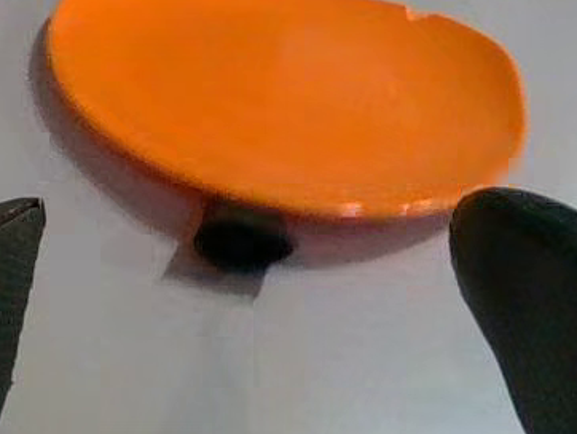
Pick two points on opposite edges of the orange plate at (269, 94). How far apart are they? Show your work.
Actual span: about 20.2 cm
Edges: (51, 63), (524, 131)
Span in the image = sqrt((524 - 51)^2 + (131 - 63)^2) = 478 px
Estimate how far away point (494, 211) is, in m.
0.092
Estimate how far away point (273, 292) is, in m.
0.192
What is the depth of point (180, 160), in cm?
22.6
